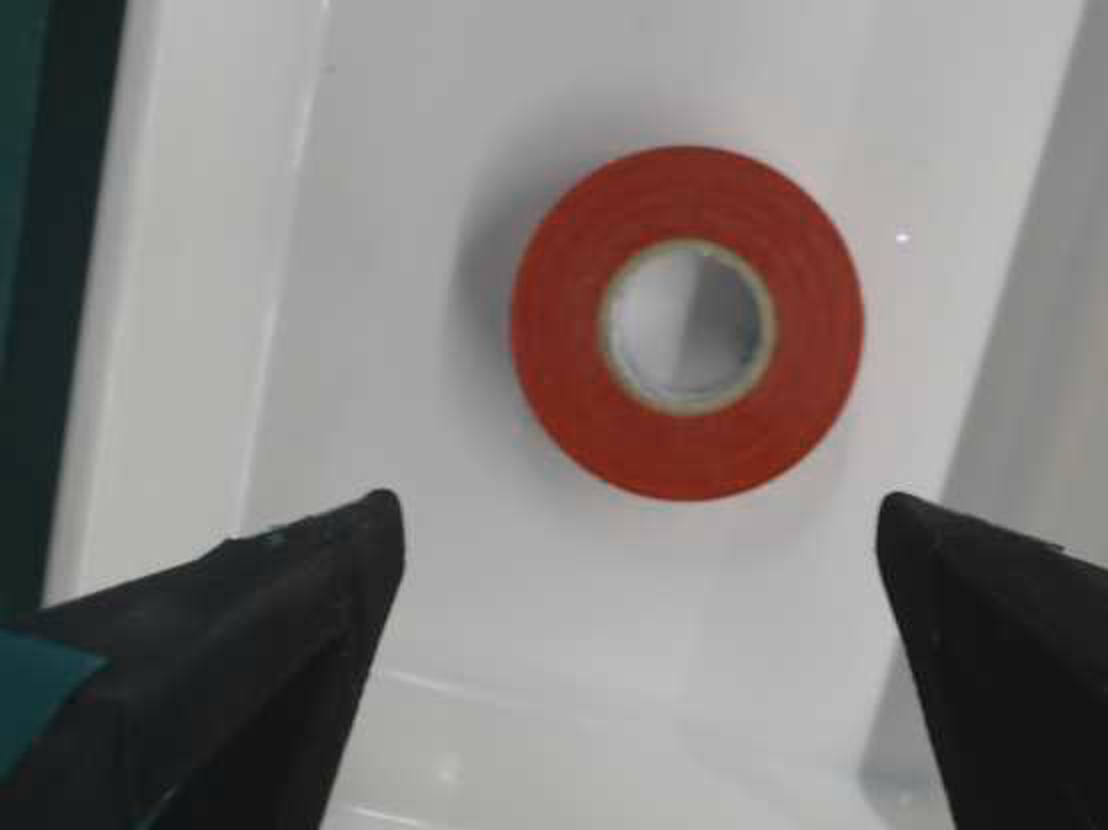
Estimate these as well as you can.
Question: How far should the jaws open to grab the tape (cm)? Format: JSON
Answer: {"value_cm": 7.0}

